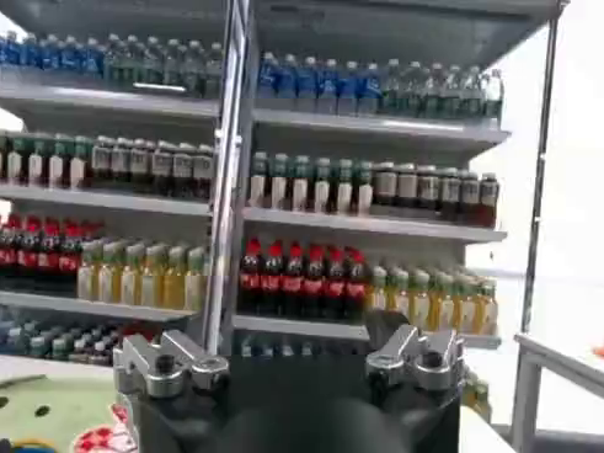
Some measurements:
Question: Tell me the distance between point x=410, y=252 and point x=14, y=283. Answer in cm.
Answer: 148.0 centimetres.

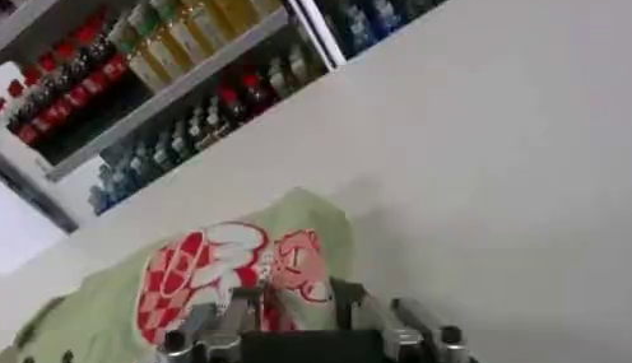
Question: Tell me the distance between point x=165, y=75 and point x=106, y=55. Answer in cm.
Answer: 15.9 centimetres.

